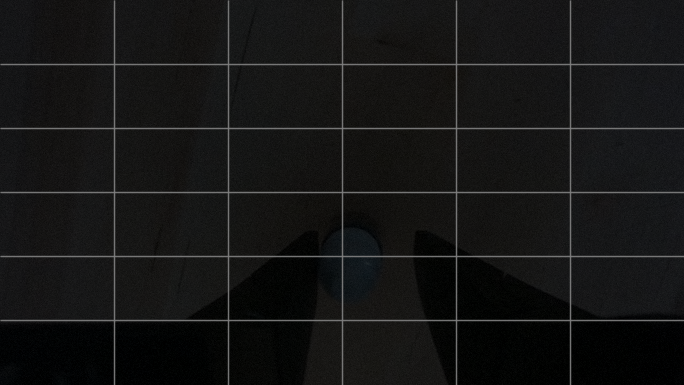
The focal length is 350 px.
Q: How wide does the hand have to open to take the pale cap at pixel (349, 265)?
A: 0.017 m.
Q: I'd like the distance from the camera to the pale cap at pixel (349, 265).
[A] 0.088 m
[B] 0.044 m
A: [A]
